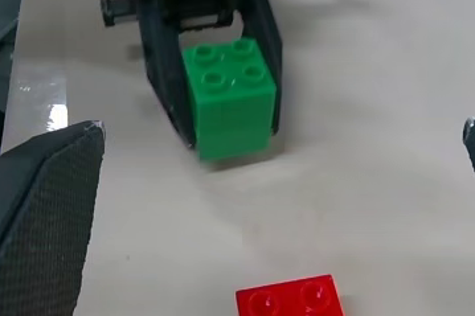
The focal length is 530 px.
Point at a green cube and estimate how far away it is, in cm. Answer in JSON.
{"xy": [232, 82], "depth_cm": 19.6}
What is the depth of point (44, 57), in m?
0.27
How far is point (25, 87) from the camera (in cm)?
26.0
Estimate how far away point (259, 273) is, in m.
0.19
